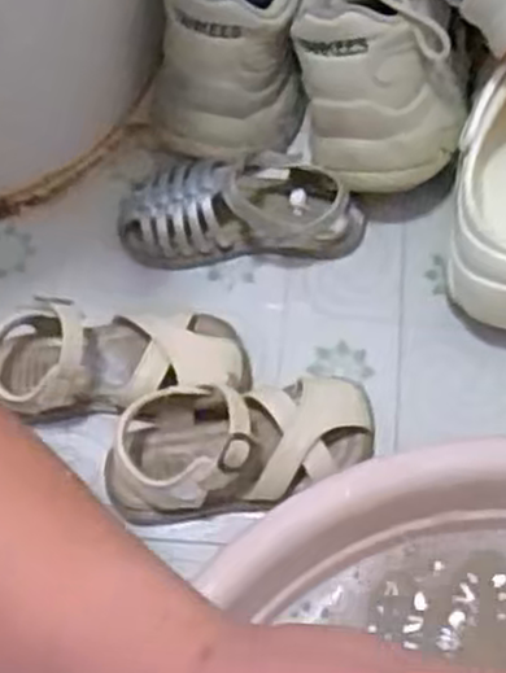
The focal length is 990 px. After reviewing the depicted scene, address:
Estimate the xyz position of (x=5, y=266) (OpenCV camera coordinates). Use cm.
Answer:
(-16.3, -4.7, 67.4)

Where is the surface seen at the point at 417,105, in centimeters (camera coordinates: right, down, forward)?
(10.3, -14.4, 61.2)

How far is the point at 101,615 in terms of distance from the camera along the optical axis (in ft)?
0.884

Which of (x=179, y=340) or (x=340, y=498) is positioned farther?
(x=179, y=340)

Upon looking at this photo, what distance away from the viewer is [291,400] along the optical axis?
0.585 metres

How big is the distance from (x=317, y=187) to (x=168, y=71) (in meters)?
0.124

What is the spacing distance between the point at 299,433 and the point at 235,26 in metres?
0.255

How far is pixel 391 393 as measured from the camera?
62.4cm

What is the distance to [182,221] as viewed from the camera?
0.653 metres

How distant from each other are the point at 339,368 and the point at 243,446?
113 millimetres

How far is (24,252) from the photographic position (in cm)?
68.6

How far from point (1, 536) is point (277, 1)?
459mm

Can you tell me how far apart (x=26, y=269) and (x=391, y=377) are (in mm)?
257

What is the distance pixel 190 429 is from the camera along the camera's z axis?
1.964 ft

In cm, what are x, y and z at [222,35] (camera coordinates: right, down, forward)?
(-1.9, -18.8, 62.0)

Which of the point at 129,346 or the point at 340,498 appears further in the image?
the point at 129,346

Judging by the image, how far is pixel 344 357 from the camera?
63.4cm

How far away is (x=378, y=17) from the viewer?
23.04 inches

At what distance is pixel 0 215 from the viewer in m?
0.697

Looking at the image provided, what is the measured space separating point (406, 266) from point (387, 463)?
0.242 m
